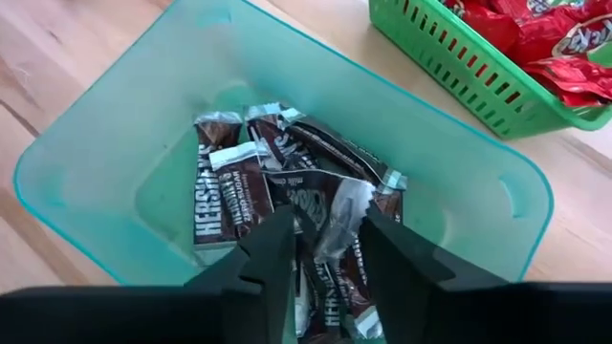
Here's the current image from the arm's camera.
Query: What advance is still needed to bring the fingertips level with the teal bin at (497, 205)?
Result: About 2.2 cm
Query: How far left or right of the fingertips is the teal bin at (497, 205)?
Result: Right 7.1 cm
